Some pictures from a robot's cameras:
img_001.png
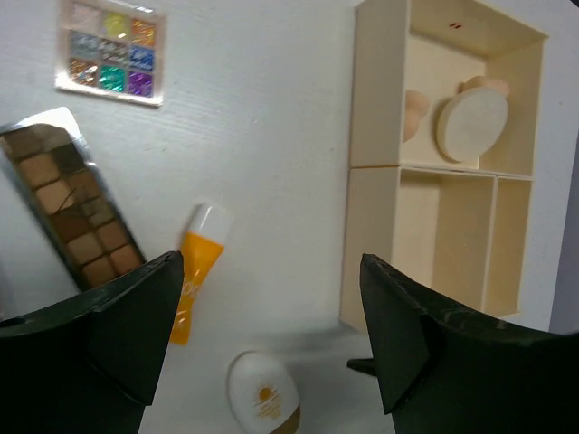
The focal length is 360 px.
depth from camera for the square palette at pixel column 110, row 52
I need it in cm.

25.6cm

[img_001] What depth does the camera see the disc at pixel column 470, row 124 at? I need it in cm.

41.3cm

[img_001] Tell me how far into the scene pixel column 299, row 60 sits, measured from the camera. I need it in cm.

33.5cm

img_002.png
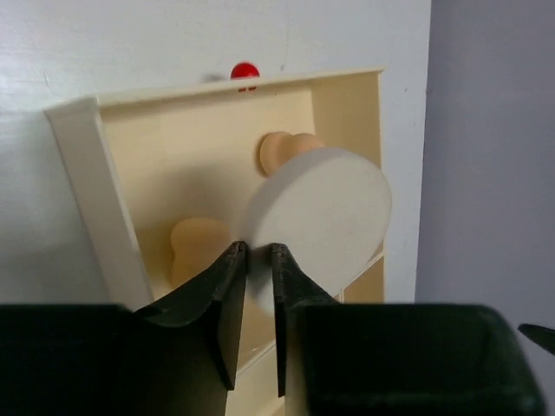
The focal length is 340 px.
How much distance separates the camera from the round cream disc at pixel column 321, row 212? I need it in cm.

15.8cm

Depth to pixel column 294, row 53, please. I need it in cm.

29.8cm

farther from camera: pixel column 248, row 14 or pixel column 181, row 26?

pixel column 248, row 14

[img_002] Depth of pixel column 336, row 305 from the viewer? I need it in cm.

3.4cm

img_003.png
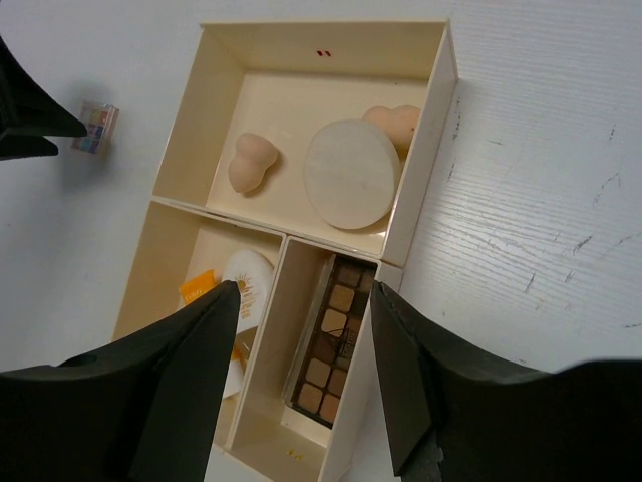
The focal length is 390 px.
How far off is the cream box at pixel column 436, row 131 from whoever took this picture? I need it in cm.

29.8cm

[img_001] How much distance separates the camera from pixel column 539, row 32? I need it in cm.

39.1cm

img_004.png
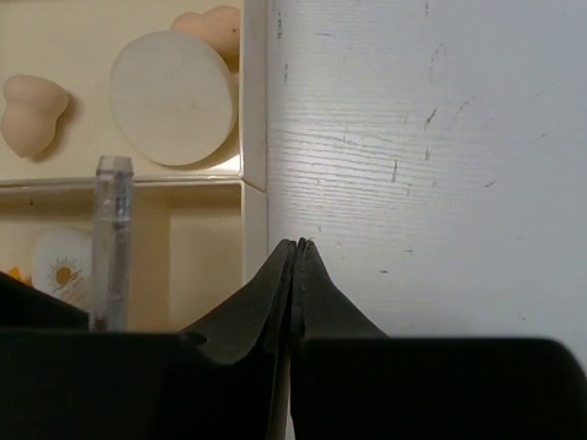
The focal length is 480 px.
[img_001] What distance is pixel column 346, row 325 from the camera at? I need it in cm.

39.5cm

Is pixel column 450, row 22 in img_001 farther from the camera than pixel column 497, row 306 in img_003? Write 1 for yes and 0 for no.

1

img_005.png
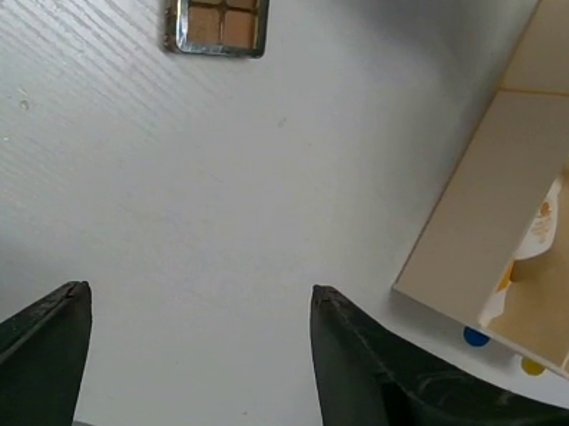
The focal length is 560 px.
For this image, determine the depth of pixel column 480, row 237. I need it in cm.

39.6cm

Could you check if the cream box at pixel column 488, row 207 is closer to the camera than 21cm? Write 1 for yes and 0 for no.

0

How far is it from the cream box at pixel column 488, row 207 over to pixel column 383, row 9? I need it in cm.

15.2cm

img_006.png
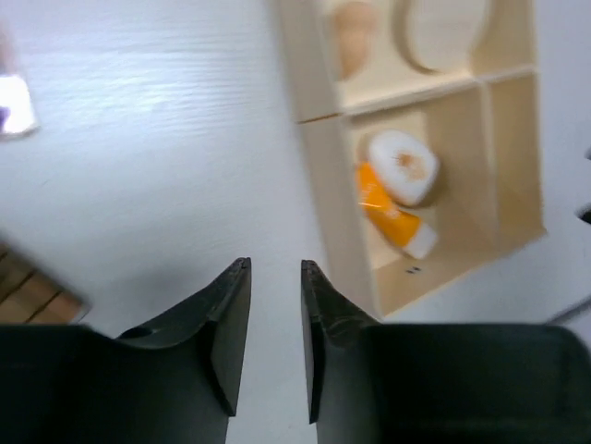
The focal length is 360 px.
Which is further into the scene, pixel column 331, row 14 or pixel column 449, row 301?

pixel column 449, row 301

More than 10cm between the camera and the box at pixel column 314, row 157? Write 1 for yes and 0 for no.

1

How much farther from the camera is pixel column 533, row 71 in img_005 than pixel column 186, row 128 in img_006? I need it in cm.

14.3cm

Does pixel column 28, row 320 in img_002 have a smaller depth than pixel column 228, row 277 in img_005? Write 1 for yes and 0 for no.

1

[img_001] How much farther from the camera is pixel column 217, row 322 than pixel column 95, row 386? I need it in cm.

23.8cm

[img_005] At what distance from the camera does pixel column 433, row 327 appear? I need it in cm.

47.4cm

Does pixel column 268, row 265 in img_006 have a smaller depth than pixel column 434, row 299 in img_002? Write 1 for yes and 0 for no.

1

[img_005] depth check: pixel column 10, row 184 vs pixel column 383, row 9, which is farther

pixel column 383, row 9

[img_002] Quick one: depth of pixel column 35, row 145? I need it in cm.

17.4cm

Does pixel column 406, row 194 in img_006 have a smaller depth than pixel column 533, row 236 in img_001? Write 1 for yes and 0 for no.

1

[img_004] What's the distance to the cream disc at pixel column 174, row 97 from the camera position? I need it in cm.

31.3cm

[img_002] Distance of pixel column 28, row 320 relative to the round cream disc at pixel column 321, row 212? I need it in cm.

13.4cm

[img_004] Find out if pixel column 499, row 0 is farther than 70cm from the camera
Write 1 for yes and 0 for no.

0

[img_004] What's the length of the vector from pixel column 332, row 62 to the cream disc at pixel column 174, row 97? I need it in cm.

11.2cm

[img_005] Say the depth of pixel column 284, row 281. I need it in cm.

35.9cm

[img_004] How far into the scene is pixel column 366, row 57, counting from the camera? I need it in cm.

33.2cm

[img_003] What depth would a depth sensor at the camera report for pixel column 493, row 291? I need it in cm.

28.9cm

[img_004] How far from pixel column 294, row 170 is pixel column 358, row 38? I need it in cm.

10.4cm

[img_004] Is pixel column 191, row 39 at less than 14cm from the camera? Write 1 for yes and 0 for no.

0

